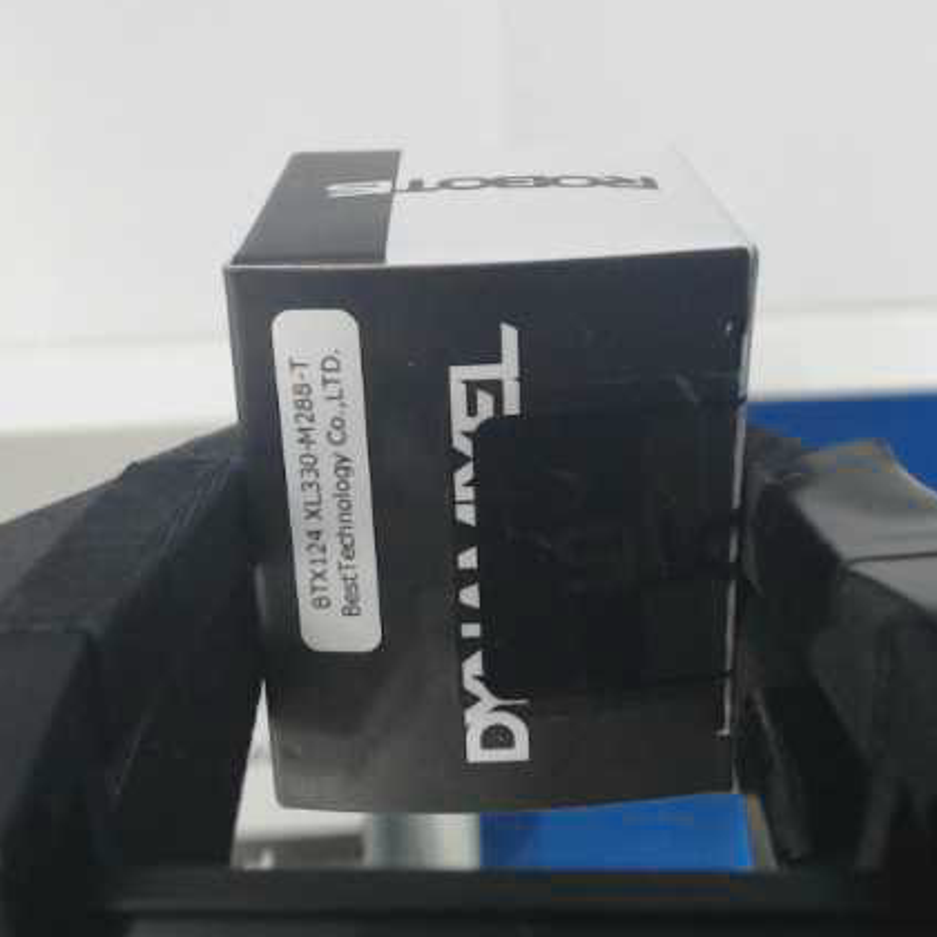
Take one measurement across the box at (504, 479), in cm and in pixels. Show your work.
Physical span ≈ 4.4 cm
Endpoints: (248, 483), (737, 477)
Apparent span = √((737 - 248)² + (483 - 477)²) = 489 px
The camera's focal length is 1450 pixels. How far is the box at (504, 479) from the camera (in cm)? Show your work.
Depth = focal length · physical span / apparent span = 1450 · 4.4 / 489 = 13.0 cm
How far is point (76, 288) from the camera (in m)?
0.26
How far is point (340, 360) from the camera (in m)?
0.12
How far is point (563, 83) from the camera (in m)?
0.24
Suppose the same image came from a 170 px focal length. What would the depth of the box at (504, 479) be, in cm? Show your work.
Depth = focal length · physical span / apparent span = 170 · 4.4 / 489 = 1.5 cm
